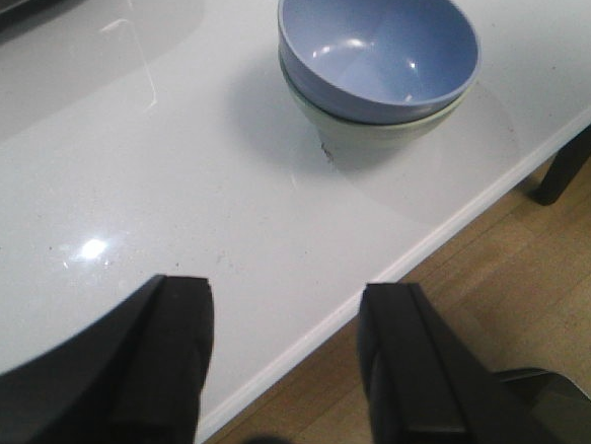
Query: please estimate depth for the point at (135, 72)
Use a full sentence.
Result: The depth of the point at (135, 72) is 405 mm.
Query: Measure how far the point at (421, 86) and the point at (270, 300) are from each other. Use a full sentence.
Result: The real-world distance between the point at (421, 86) and the point at (270, 300) is approximately 187 mm.
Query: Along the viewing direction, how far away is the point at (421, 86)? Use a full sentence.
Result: Along the camera's viewing axis, the point at (421, 86) is 358 mm out.
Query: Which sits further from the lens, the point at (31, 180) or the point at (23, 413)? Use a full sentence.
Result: Comparing the point at (31, 180) and the point at (23, 413), the more distant object is the point at (31, 180).
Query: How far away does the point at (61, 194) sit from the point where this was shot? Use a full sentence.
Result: Seen from the camera, the point at (61, 194) lies at a depth of 357 mm.
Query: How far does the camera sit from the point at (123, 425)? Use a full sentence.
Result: Measured from the camera, the point at (123, 425) is 77 mm away.
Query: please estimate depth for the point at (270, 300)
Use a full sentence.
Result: The point at (270, 300) sits 318 mm from the camera.
